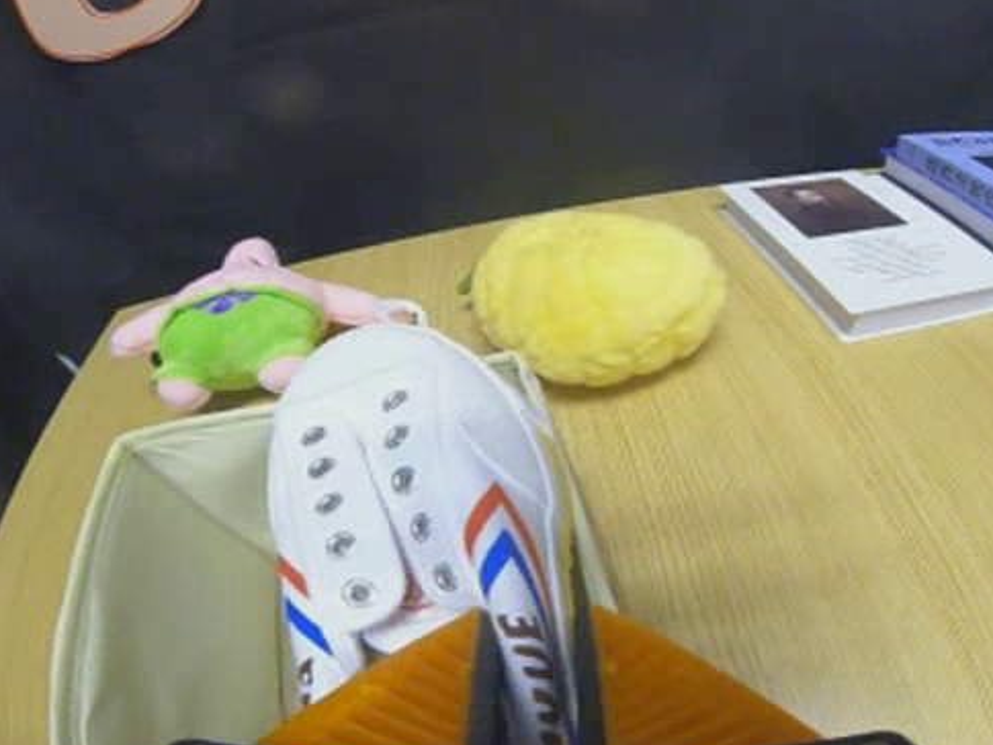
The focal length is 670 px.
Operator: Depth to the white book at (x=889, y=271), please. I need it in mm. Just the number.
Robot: 481
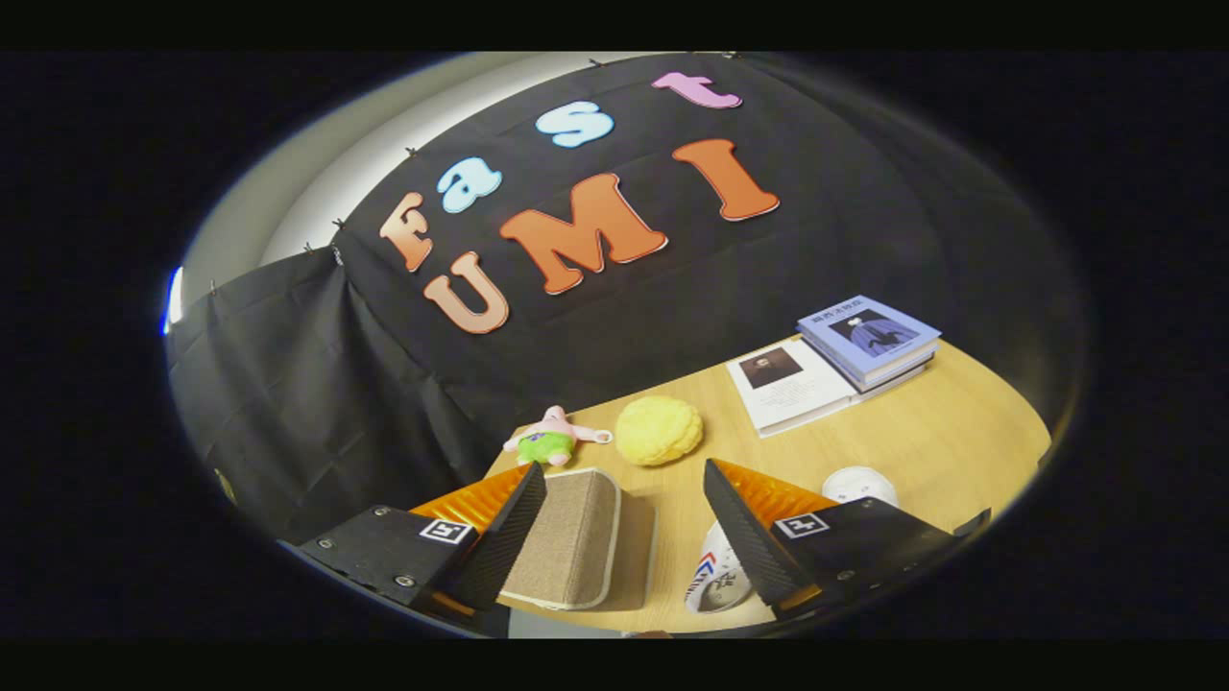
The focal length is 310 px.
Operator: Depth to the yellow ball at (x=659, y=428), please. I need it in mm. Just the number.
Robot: 486
